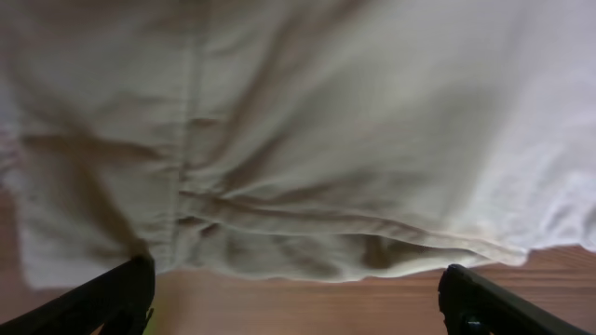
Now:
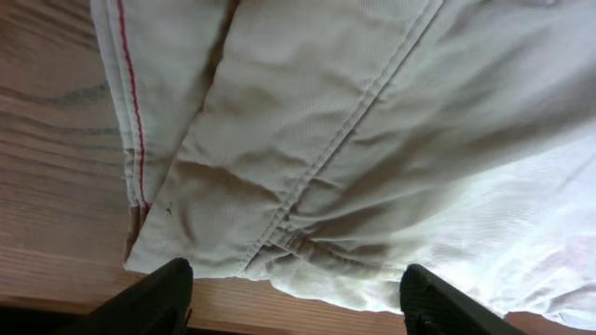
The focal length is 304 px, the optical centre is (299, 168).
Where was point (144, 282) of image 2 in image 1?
on the gripper
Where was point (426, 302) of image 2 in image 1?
on the gripper
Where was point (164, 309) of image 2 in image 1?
on the gripper
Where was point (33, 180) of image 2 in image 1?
out of view
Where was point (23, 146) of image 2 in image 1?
out of view
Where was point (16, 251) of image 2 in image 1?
out of view
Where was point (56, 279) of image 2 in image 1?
out of view
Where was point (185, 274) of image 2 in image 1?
on the gripper
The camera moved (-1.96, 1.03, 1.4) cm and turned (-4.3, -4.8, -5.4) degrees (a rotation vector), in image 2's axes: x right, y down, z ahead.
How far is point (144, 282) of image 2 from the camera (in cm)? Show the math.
Same point in image 1: it moves with the camera, so can't triangulate
Depth by eye ~ 7.4 cm
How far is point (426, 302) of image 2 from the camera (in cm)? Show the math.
Same point in image 1: it moves with the camera, so can't triangulate
Depth by eye ~ 7.8 cm
